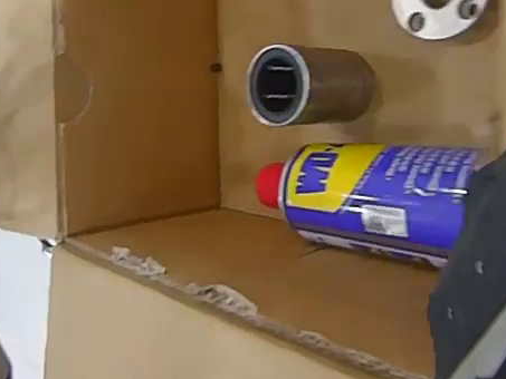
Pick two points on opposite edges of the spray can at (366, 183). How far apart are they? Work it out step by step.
Physical span ~ 6.2 cm
Opposite edges: (354, 249), (374, 144)
Span in pixels = sqrt((374 - 354)**2 + (249 - 144)**2) = 107 px
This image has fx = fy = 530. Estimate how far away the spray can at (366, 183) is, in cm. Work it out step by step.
Distance = focal length * physical span / span in pixels = 530 * 6.2 / 107 = 30.7 cm
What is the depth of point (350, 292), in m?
0.262
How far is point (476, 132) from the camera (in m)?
0.310
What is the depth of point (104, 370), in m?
0.324
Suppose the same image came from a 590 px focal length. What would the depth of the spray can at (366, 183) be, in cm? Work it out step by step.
Distance = focal length * physical span / span in pixels = 590 * 6.2 / 107 = 34.2 cm
